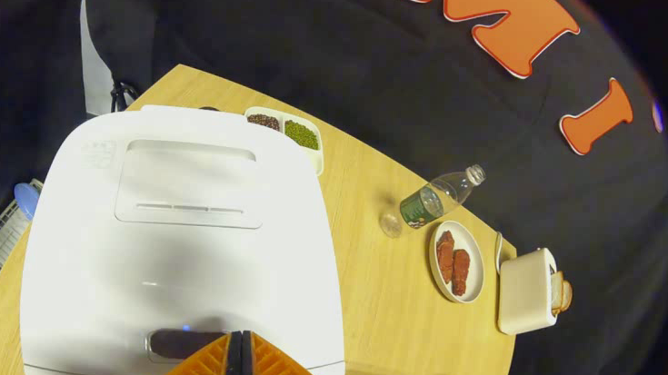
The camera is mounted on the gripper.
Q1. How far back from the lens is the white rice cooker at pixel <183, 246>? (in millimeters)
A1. 168

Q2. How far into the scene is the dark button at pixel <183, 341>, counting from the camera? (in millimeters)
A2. 131

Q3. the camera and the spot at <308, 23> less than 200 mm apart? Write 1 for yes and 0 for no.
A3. 0

